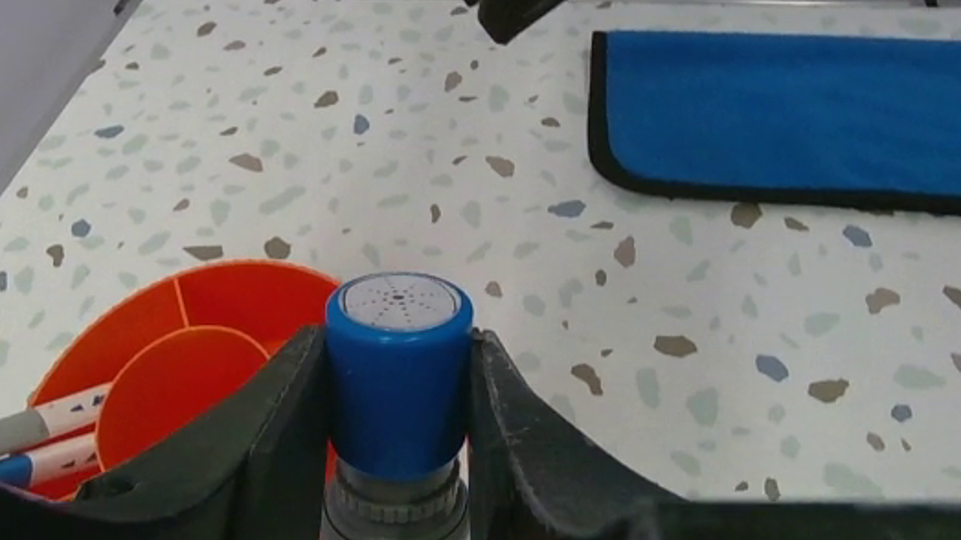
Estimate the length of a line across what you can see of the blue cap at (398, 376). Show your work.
Real span ≈ 3.7 cm
Endpoints: (398, 274), (398, 480)
Span in pixels = 480 - 274 = 206 px
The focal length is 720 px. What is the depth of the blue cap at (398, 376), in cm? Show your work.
Distance from the camera = focal length * real span / span in pixels = 720 * 3.7 / 206 = 12.9 cm
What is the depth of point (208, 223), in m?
0.444
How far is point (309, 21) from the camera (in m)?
0.568
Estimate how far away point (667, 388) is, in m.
0.344
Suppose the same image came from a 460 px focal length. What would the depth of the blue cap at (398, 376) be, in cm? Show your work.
Distance from the camera = focal length * real span / span in pixels = 460 * 3.7 / 206 = 8.3 cm
